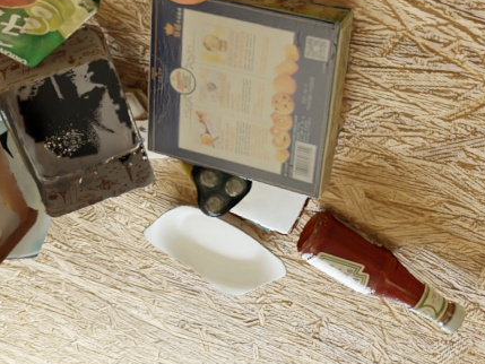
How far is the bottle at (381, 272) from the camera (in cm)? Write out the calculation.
Opposite edges: (303, 227), (459, 328)
True size ≈ 21.2 cm
Size in the image = √((459 − 303)² + (328 − 227)²) = 186 px
Focal length ≈ 1040 px
Depth = focal length × true size ÷ size in the image = 1040 × 21.2 ÷ 186 = 118.5 cm
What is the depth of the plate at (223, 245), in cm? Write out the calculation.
Opposite edges: (162, 214), (266, 284)
True size ≈ 16.0 cm
Size in the image = √((266 − 162)² + (284 − 214)²) = 125 px
Depth = focal length × true size ÷ size in the image = 1040 × 16.0 ÷ 125 = 133.1 cm
